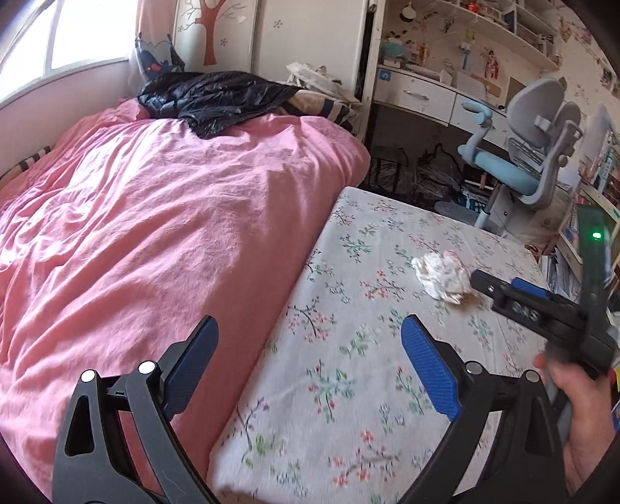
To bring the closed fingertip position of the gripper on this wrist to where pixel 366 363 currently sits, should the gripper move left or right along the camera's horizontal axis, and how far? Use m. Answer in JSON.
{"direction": "right", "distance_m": 0.055}

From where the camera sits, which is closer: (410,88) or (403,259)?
(403,259)

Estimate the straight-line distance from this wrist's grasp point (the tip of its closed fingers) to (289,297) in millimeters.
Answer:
129

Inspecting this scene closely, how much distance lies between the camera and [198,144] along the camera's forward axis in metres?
0.42

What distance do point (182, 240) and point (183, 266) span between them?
1.41 inches

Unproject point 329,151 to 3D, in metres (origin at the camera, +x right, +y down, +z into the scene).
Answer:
(0.050, -0.245, 0.542)

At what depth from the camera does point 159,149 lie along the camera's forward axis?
1.186ft

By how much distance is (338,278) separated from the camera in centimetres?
28.4

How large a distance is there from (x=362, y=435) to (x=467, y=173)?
1.87 metres

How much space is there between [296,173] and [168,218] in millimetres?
234

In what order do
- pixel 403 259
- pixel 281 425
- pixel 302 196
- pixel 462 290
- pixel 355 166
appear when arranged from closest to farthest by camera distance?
pixel 281 425 < pixel 462 290 < pixel 403 259 < pixel 302 196 < pixel 355 166

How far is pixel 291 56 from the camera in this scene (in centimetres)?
92.3

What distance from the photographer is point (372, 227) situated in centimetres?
37.5

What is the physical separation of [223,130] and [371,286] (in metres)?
0.49

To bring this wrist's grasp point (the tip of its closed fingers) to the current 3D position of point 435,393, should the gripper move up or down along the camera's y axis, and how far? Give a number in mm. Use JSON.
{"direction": "down", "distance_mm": 17}

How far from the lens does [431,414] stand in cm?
16.2

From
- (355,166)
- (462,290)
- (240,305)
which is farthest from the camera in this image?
(355,166)

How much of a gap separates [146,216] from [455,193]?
1.71 meters

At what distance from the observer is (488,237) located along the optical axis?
0.41 metres

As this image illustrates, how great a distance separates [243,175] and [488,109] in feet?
2.80

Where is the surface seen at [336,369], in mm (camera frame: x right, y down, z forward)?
(25, 106, 196)

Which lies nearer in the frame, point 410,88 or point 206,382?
point 206,382

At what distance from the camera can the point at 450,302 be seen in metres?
0.27

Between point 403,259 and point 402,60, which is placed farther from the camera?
point 402,60

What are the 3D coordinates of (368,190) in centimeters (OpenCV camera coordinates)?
(38.9, -40.2, 149.1)

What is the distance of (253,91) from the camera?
628mm

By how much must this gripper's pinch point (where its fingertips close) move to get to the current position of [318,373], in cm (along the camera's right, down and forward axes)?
(0.9, 7.2, 6.0)
